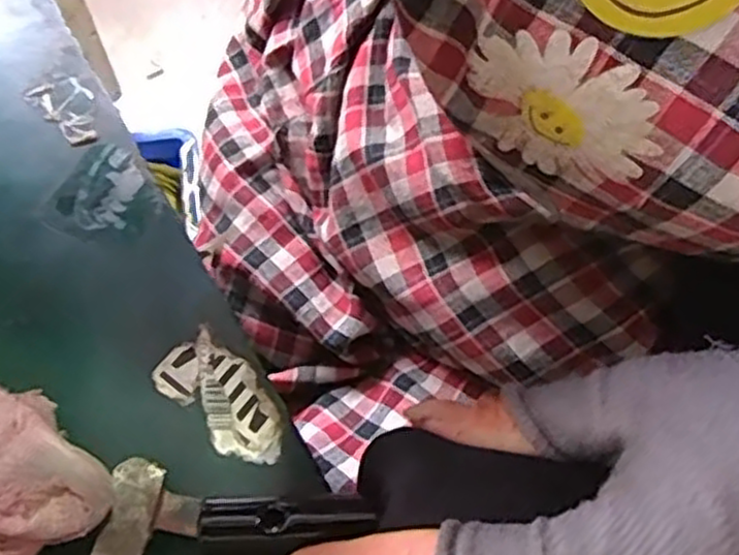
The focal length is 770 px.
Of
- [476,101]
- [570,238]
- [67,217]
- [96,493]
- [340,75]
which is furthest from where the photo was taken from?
[340,75]

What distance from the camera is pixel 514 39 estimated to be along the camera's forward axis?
0.180 m

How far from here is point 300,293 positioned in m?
0.363

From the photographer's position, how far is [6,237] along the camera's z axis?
9.23 inches

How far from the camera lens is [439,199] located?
305 millimetres

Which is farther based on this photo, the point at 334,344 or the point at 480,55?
the point at 334,344

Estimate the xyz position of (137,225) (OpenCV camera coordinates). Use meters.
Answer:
(-0.071, -0.016, 0.235)

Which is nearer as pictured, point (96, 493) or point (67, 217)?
point (96, 493)

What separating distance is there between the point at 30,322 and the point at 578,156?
0.162 meters

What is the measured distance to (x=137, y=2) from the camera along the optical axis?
4.034 ft

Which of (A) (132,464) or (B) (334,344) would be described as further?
(B) (334,344)

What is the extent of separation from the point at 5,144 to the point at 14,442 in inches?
4.70

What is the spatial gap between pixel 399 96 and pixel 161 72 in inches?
37.81

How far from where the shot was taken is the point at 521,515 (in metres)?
0.165

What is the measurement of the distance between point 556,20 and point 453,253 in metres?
0.160

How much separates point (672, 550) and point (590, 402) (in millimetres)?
42

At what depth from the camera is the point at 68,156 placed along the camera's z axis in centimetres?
24.6

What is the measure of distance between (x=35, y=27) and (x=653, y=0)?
212 mm

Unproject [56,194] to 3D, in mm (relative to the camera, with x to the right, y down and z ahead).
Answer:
(-99, -26, 240)

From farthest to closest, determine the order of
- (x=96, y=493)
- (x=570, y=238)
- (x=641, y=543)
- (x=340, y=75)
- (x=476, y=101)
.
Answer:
1. (x=340, y=75)
2. (x=570, y=238)
3. (x=476, y=101)
4. (x=96, y=493)
5. (x=641, y=543)

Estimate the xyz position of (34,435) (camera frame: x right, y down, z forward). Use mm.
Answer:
(-76, 36, 174)

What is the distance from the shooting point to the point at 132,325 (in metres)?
0.223

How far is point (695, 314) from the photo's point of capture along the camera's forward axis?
303mm
